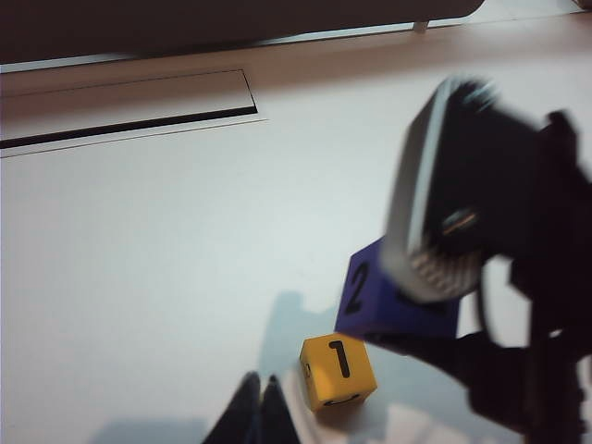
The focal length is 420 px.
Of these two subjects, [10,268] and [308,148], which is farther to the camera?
[308,148]

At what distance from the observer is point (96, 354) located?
1.284 feet

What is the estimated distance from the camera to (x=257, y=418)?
0.298 feet

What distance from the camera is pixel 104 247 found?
0.453 metres

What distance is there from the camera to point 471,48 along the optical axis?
72.3 centimetres

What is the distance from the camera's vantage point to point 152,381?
383 mm

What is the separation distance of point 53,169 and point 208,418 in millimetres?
346

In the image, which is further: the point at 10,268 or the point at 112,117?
the point at 112,117

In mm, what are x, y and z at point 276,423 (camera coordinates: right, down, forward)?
(-5, 38, 80)

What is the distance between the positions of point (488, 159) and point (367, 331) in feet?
0.436

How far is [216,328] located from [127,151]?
0.264 metres

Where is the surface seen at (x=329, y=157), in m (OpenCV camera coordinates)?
(0.034, -0.087, 0.555)

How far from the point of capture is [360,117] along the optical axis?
60.4cm

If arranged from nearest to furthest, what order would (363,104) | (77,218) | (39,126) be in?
(77,218), (39,126), (363,104)

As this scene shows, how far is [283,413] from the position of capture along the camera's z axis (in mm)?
82

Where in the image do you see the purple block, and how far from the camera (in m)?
(384, 302), 0.236 m

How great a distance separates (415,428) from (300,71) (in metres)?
0.510

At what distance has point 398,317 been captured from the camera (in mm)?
233
